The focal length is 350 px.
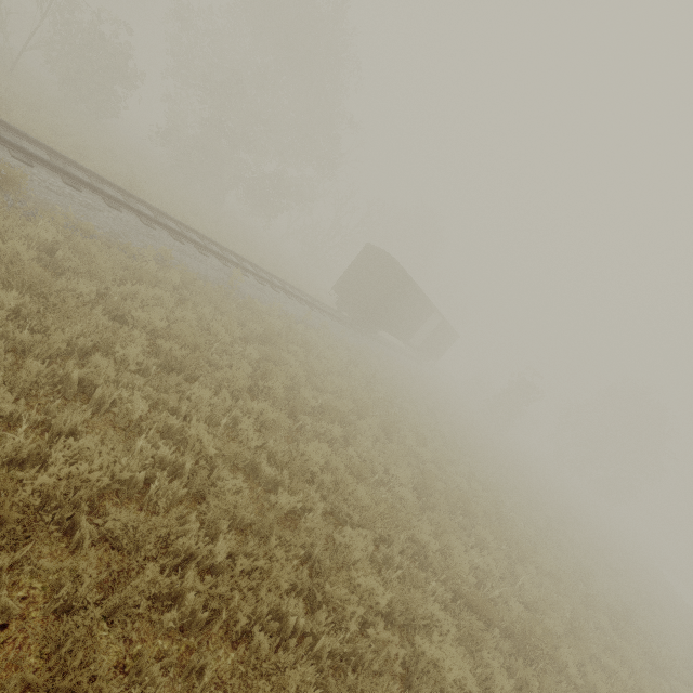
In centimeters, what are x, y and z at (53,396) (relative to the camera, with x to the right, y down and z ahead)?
(-363, 62, 429)

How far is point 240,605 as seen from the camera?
10.2ft

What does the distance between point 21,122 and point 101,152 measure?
433cm

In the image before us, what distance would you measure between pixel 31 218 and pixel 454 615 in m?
10.5

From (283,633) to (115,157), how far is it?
20.7 m

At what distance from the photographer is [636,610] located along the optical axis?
13633 millimetres

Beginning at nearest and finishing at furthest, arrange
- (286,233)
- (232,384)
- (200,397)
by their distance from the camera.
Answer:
1. (200,397)
2. (232,384)
3. (286,233)

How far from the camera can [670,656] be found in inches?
416

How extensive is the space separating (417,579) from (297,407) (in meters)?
3.98

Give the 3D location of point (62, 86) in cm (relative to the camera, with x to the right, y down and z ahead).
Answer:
(-1635, -1498, 1994)

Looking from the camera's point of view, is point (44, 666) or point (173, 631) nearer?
point (44, 666)

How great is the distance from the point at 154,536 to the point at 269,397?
13.8 feet

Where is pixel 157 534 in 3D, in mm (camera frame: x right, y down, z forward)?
(-1813, 1802, 3324)

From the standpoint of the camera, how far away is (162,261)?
31.9 feet

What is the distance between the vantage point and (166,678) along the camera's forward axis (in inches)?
105

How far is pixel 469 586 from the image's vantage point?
6848mm

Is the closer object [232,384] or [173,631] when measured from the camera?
[173,631]

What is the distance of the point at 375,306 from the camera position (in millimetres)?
20609

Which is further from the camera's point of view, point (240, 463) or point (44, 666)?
point (240, 463)

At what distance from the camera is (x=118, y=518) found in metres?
3.27

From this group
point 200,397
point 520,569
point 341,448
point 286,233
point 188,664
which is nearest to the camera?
point 188,664
